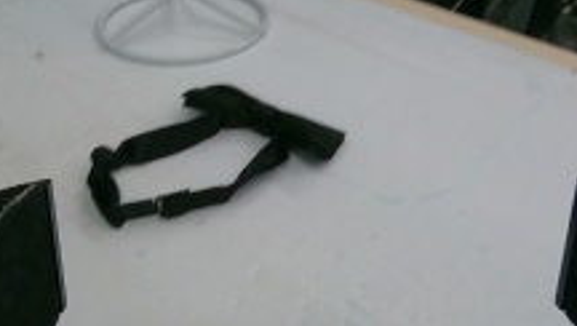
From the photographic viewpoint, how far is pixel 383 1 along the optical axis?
55.3cm

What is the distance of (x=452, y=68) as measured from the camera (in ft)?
1.36

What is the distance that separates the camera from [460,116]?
0.37 meters

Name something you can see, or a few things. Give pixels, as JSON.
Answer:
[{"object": "white wire stand", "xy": [182, 25]}]

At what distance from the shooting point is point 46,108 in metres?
0.37

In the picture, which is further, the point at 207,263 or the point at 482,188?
the point at 482,188

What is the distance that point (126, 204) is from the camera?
0.28 meters

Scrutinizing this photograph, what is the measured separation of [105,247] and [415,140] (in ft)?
0.61

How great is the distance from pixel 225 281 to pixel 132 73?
0.20 metres

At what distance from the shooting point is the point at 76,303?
0.25 metres

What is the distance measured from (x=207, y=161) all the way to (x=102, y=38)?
16.9cm

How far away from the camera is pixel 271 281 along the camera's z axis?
0.26 meters

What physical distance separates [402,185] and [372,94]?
0.301 ft

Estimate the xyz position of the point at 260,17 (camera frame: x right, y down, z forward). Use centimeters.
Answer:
(-2.4, -11.8, 47.6)

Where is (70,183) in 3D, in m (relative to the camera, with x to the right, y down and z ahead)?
(-0.119, 0.011, 0.309)

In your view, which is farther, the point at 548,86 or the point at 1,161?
the point at 548,86

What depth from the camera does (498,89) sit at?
1.294 feet

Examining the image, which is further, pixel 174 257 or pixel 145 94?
pixel 145 94
